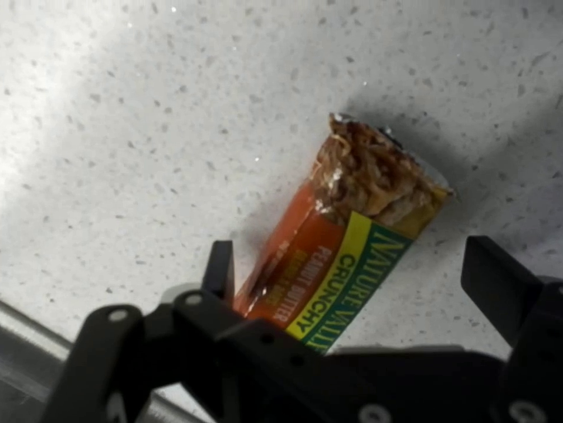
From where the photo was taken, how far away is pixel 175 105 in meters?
0.15

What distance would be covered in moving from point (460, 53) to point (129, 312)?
128 millimetres

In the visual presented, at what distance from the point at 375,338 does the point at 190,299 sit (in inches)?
4.33

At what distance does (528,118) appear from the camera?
0.15 m

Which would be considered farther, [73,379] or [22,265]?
[22,265]

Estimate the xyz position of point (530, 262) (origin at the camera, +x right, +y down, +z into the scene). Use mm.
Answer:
(100, 20, 175)

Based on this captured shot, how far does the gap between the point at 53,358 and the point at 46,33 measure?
145 millimetres

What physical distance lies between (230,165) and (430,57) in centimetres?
7.8

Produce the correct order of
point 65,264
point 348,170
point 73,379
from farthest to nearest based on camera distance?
point 65,264 > point 348,170 > point 73,379

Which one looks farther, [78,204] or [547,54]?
[78,204]

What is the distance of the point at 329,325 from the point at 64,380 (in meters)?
0.10

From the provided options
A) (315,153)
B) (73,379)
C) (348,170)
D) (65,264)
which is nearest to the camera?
(73,379)

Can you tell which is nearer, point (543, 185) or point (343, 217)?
point (343, 217)

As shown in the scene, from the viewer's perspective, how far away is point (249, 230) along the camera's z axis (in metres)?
0.17

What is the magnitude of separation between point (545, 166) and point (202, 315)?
0.13 metres

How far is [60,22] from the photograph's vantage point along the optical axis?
0.14 m

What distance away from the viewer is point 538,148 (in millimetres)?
155

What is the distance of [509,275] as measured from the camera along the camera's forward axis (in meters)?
0.13

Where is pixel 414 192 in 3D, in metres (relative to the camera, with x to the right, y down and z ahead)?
(0.043, -0.006, 0.140)

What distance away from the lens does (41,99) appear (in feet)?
0.49

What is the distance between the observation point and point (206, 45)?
0.461 feet

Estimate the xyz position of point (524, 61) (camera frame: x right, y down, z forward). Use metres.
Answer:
(0.079, -0.049, 0.142)

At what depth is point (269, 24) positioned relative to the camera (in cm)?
13.7
